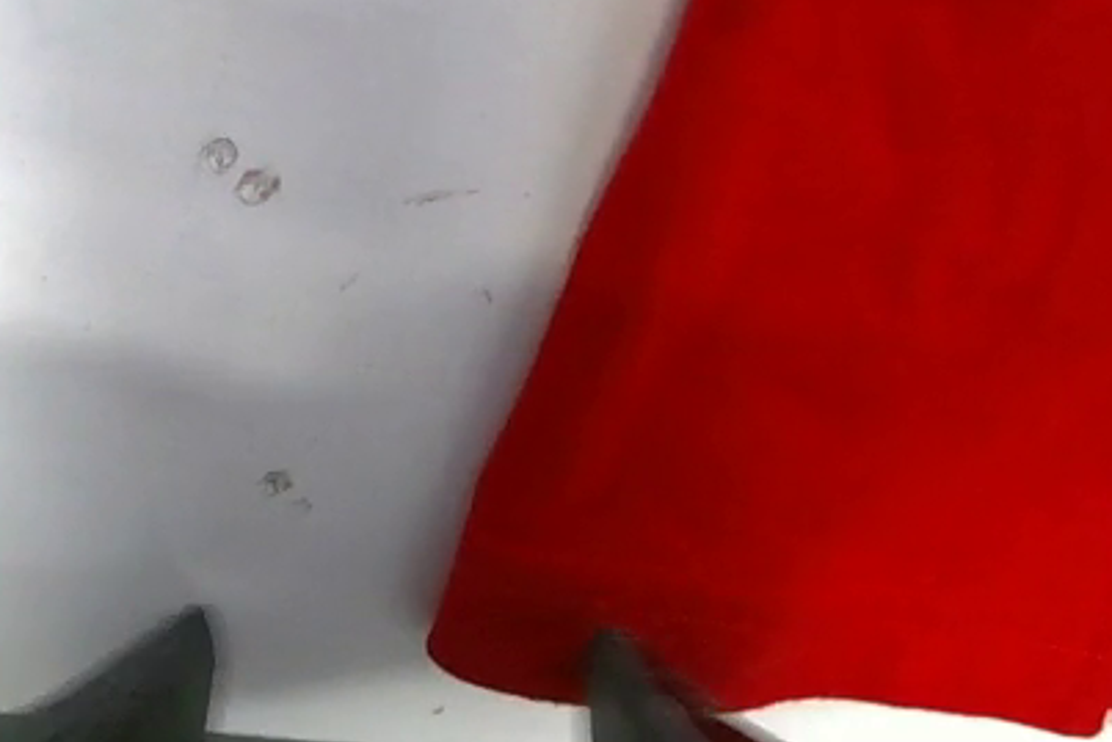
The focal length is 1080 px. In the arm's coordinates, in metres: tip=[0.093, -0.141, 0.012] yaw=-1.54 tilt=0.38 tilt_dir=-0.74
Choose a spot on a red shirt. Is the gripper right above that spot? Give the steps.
Red shirt: pixel (942, 315)
Spot straight below the gripper: (383, 603)
Error right in the image ≈ 0.077 m
Error up in the image ≈ 0.039 m
Image right, in the arm's axes = (cos(yaw), sin(yaw)) = (cos(-1.54), sin(-1.54)) = (0.031, -1.000)
Image up, in the arm's axes = (-sin(yaw), cos(yaw)) = (1.000, 0.031)
Move = error right × image right + error up × image up = 0.077 × (0.031, -1.000) + 0.039 × (1.000, 0.031) = (0.041, -0.076) m
New position = tip + move = (0.093, -0.141) + (0.041, -0.076) = (0.134, -0.217) m
Distance to move = √(0.041² + (-0.076)²) = 0.086 m
Lined up (within 0.02 m)? 0.086 ≥ 0.02, so no
